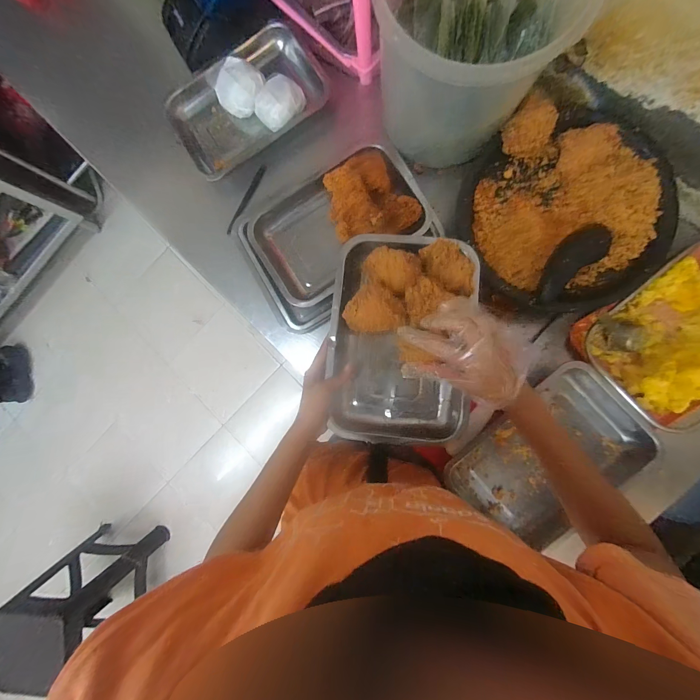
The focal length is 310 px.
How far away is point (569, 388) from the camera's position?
538mm

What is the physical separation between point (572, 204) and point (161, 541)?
73.42 inches

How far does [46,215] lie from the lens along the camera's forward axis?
1.327 m

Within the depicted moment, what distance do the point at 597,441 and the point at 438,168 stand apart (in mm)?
556

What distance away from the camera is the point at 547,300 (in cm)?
49.4

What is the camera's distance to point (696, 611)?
23.7 cm

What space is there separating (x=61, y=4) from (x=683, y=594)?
1.429 metres

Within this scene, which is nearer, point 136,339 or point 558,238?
point 558,238

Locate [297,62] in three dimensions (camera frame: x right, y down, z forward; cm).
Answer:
(-10.2, -56.1, 61.2)

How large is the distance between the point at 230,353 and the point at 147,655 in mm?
1327

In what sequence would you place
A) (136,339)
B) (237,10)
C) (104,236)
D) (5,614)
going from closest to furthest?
(237,10), (5,614), (104,236), (136,339)

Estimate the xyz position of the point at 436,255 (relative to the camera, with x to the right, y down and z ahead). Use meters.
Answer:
(0.125, -0.137, 0.455)

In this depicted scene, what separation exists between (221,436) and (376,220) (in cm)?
131.1

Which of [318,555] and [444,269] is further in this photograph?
[444,269]

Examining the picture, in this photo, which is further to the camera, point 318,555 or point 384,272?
point 384,272

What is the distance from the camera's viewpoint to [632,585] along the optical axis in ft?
0.829

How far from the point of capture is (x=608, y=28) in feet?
1.412

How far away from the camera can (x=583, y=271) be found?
529 mm

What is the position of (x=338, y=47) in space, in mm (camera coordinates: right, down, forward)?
(-21, -546, 567)

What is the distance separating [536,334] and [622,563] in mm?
382

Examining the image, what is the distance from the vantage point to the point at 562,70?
509 millimetres

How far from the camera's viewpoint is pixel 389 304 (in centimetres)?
44.9

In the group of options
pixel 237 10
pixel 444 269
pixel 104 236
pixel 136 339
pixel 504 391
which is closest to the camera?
pixel 504 391
